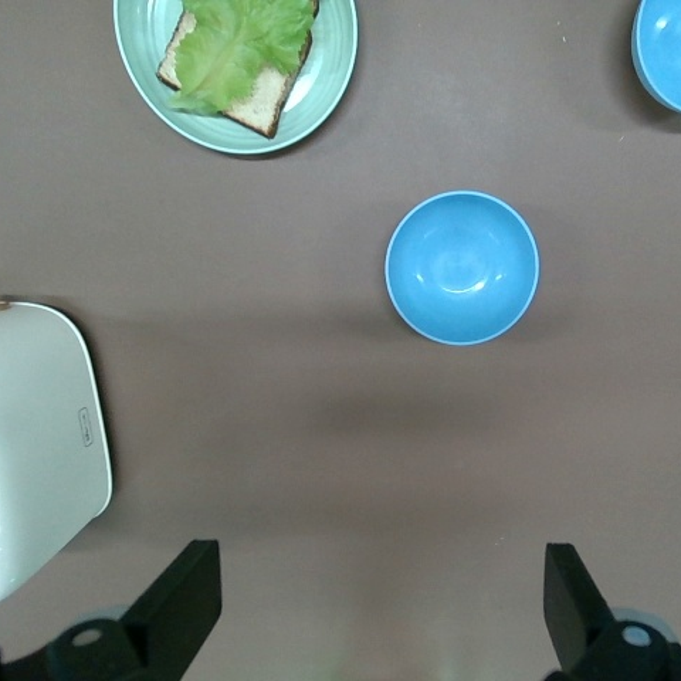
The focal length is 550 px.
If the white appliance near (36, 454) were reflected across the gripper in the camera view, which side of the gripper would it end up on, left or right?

Right

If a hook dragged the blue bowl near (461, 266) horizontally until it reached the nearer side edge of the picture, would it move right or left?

Right

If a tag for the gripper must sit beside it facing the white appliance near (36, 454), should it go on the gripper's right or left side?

Left

